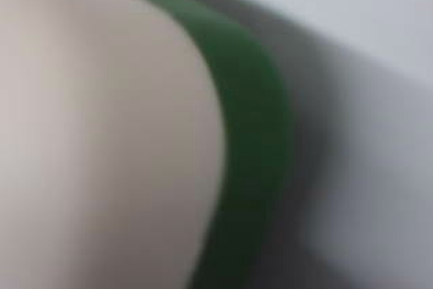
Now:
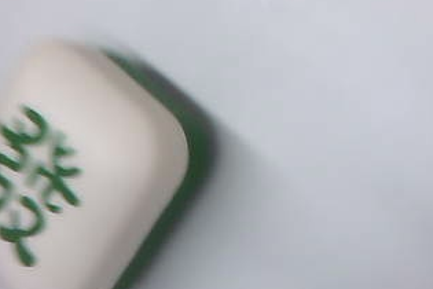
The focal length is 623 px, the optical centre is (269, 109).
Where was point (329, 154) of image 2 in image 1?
out of view
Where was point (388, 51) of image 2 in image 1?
out of view
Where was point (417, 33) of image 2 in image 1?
out of view
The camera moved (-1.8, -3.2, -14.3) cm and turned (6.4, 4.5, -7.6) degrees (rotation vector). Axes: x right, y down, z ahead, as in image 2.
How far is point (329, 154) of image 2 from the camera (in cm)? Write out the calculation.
Same point in image 1: out of view, so can't triangulate
Depth by eye: about 26.5 cm
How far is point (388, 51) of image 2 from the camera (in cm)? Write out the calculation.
Same point in image 1: out of view, so can't triangulate
Depth by eye: about 25.6 cm
